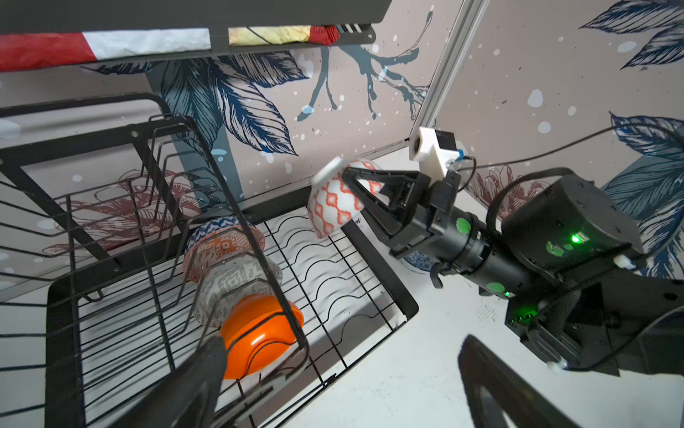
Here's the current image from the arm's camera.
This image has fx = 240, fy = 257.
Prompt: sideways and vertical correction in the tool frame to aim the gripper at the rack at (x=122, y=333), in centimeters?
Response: You'd move 30.5 centimeters left and 21.1 centimeters down.

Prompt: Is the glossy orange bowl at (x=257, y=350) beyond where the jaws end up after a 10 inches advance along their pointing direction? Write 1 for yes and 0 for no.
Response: 0

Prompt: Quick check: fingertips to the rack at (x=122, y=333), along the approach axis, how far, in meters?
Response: Roughly 0.172 meters ahead of the tips.

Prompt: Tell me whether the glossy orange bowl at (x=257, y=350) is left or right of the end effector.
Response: Left, I think.

